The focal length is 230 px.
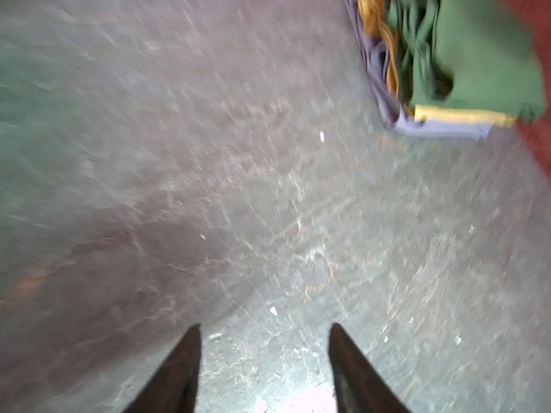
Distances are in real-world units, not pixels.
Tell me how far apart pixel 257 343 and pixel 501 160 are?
1.613 feet

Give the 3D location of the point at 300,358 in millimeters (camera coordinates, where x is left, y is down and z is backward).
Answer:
(-20, 113, -187)

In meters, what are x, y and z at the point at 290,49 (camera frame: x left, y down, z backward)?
(-0.018, -0.188, -0.297)

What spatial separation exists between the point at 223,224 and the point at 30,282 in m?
0.126

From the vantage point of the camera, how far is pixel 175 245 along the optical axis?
0.176m

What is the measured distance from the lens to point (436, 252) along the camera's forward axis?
283mm

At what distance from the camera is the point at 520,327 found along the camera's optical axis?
0.971 ft

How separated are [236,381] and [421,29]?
40.4 centimetres

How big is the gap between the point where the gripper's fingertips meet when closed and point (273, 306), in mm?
99

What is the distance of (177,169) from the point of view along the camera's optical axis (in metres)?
0.195

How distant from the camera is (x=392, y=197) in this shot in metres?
0.283

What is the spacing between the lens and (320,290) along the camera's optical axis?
0.693ft

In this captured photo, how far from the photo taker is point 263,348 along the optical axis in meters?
0.179

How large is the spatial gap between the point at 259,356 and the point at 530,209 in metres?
0.490

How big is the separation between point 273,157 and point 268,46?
14.7 cm

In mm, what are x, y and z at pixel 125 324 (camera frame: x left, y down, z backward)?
(100, 73, -150)

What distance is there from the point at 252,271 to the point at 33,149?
183mm

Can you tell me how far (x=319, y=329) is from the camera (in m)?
0.200

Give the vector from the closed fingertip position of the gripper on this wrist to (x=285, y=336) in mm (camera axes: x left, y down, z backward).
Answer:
(-12, 47, -92)

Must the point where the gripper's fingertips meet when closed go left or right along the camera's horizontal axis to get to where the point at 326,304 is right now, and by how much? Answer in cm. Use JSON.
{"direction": "right", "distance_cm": 4.9}

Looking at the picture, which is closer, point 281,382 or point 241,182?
point 281,382

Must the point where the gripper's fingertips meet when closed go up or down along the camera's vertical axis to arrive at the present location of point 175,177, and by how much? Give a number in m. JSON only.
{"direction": "up", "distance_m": 0.073}

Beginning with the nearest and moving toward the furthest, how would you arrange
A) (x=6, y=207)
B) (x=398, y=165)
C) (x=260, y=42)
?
(x=6, y=207)
(x=260, y=42)
(x=398, y=165)

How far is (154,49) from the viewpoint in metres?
0.223

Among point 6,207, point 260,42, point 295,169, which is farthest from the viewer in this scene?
point 260,42

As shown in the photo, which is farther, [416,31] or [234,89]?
[416,31]

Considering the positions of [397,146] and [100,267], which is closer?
[100,267]
